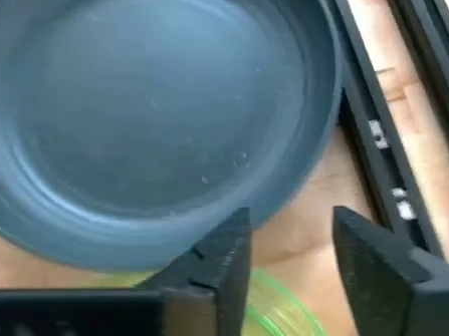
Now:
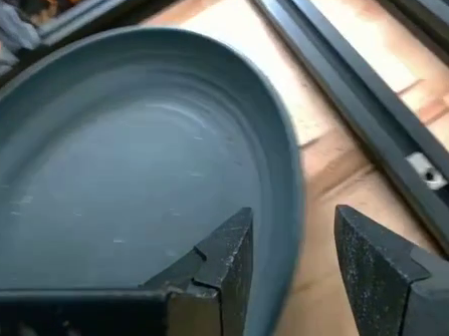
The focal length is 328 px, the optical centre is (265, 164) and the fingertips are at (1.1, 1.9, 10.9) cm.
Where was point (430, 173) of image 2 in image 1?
[379, 136]
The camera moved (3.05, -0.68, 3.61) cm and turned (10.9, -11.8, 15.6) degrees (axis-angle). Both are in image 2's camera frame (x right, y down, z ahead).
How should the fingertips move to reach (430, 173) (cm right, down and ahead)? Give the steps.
In image 1: (379, 136)
Lens distortion: small
Corrected for the turn = (379, 136) rotated by (-10.9, 11.8, -15.6) degrees = (455, 156)
Shift in x = 455 − 430 = 25 px
Pixels from centre = 455 − 265 = 190 px
Depth = (focal length × move right − pixels from centre × move ahead) ÷ shift = (328 × 3.05 − 190 × 3.61) ÷ 25 = (1000.4 − 685.9) ÷ 25 = 314.5 ÷ 25 = 12.6 cm
Right of the camera = (x − centre x) × depth ÷ focal length = (430 − 265) × 12.6 ÷ 328 = 6.3 cm
Down from the camera = (y − centre y) × depth ÷ focal length = (173 − 164) × 12.6 ÷ 328 = 0.3 cm
From the fingertips = (right, down, depth) − fingertips = (6.3, 0.3, 12.6) − (1.1, 1.9, 10.9) = (5.2, -1.6, 1.7) cm
Would the fingertips close on that exact spot? no
